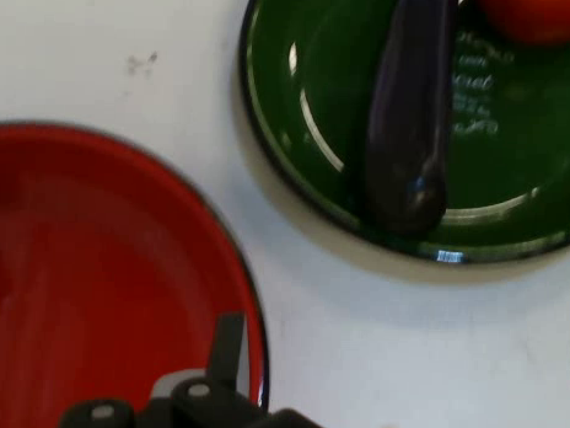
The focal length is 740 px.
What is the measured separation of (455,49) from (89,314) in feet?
0.799

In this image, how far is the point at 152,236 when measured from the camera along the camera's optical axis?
1.229ft

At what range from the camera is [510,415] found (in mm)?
352

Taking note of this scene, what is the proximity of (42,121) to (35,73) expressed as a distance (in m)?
0.031

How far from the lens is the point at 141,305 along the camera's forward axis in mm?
369

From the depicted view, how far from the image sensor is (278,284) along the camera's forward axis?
0.375 m

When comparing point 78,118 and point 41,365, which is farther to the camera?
point 78,118

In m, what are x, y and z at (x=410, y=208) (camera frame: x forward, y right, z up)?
(0.340, 0.057, 0.003)

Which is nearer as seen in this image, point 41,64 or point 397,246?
point 397,246

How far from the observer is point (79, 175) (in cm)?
37.6

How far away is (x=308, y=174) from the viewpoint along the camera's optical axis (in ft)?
1.218

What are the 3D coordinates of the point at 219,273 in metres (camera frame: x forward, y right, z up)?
(0.353, -0.031, -0.028)

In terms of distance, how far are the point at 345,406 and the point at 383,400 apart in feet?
0.060

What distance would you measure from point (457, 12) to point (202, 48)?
0.480ft

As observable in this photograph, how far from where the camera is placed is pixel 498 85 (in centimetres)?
40.9

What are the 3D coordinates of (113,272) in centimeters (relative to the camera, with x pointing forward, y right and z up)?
(37.5, -8.7, -3.0)

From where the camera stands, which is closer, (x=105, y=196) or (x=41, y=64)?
(x=105, y=196)

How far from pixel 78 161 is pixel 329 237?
0.133m

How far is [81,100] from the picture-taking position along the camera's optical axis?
1.353 ft

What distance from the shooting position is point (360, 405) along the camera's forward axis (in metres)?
0.354
